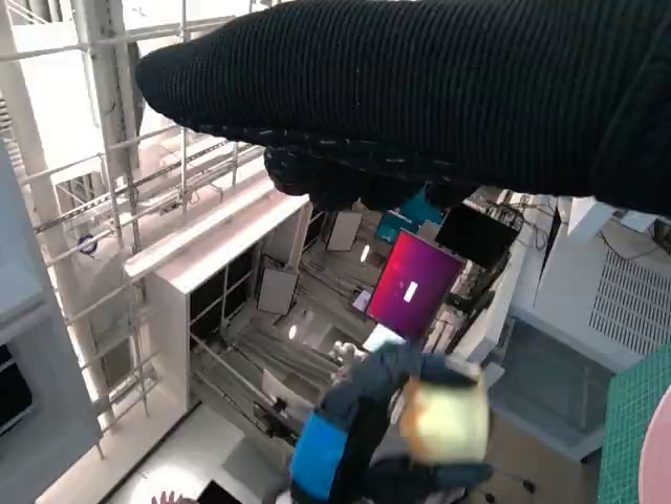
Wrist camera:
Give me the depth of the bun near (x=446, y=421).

Looks like 25.5cm.

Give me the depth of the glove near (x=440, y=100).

Looks like 7.7cm.

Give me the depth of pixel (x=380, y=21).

Looks like 7.9cm.

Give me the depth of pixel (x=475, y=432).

Looks like 25.4cm.

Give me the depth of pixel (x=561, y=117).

Looks like 7.1cm.

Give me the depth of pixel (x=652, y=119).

Looks like 6.3cm.

